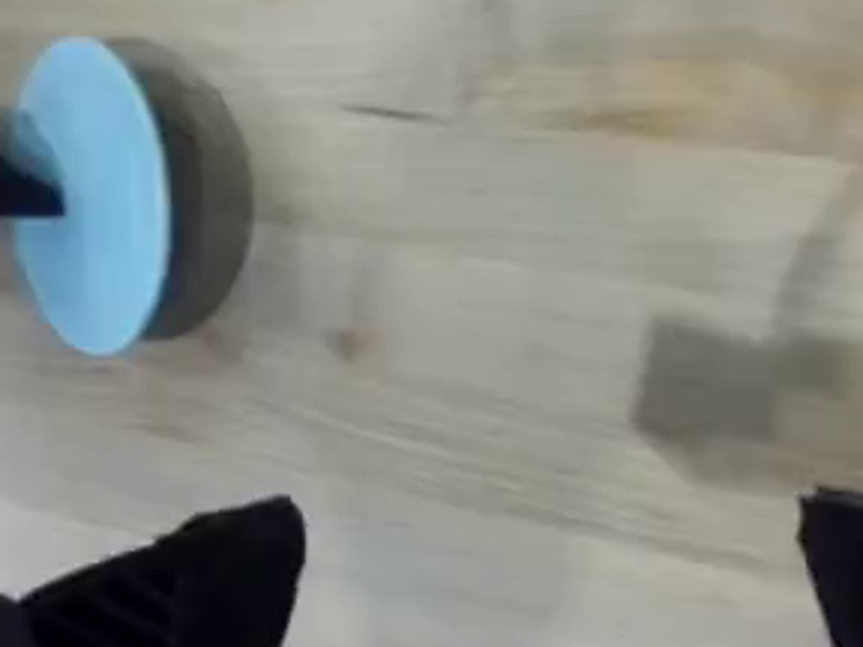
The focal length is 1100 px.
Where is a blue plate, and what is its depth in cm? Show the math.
Position in the image: (94, 256)
Opposite edges: (87, 39), (97, 353)
Apparent size = √((97 - 87)² + (353 - 39)²) = 314 px
Actual size ≈ 11.4 cm
Depth = focal length · actual size / apparent size = 1100 · 11.4 / 314 = 39.9 cm
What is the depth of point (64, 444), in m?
0.463
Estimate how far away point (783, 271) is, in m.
0.344
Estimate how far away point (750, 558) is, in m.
0.367
